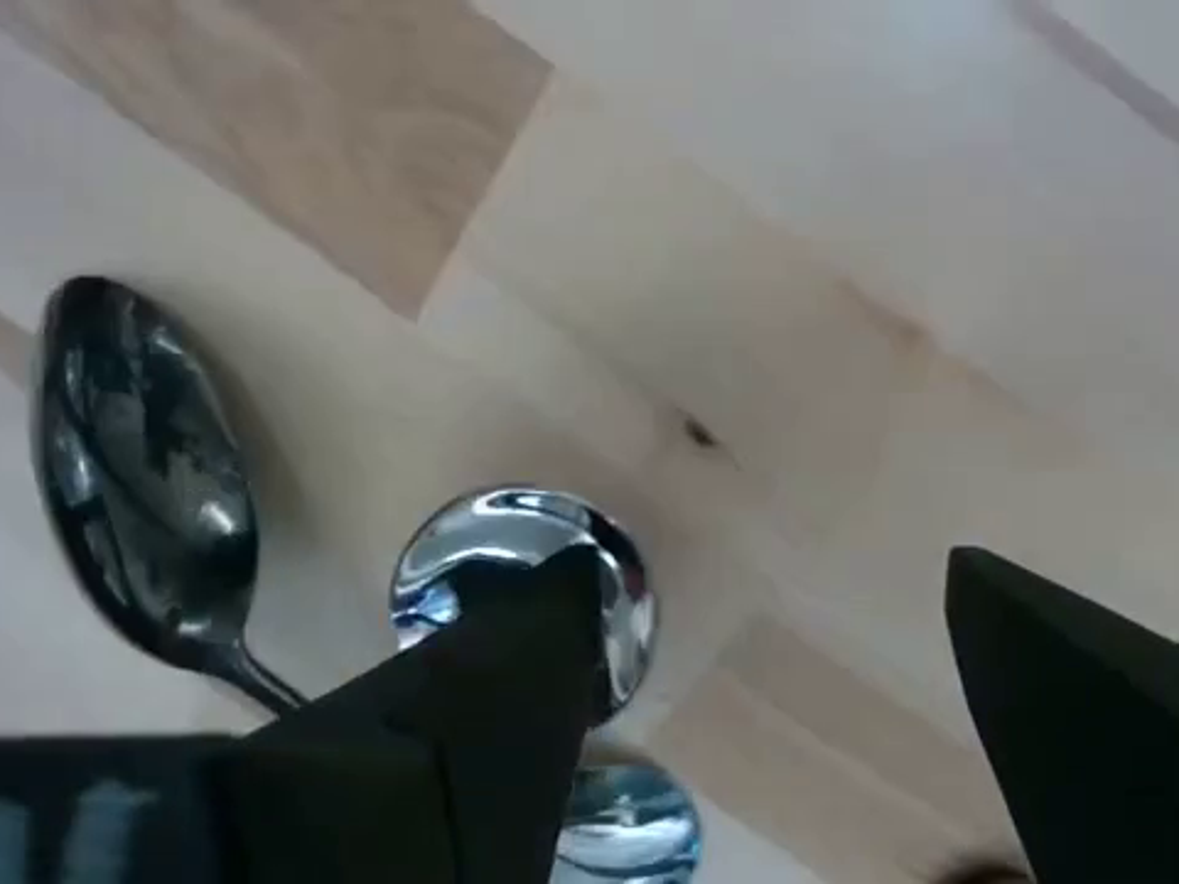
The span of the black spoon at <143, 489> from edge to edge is 3 cm.
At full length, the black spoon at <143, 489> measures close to 7 cm.
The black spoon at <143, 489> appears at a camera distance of 13 cm.
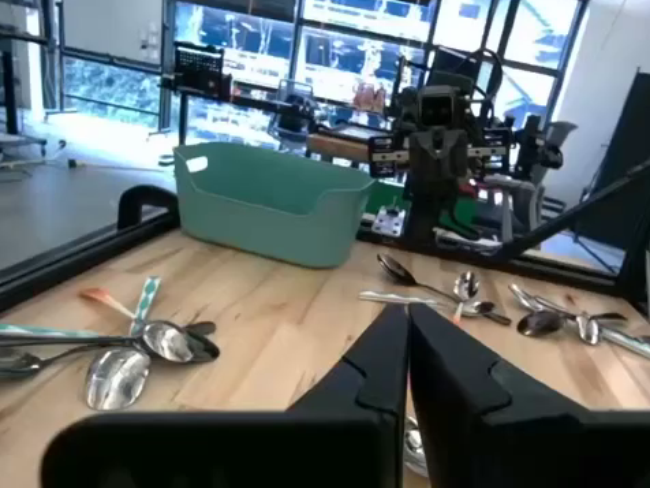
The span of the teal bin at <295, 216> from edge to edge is 26 cm.
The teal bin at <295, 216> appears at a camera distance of 59 cm.
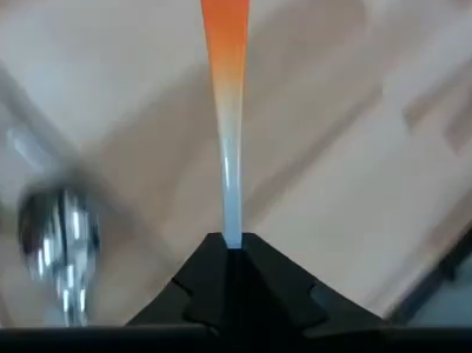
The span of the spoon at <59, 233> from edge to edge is 4 cm.
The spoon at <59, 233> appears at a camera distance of 23 cm.
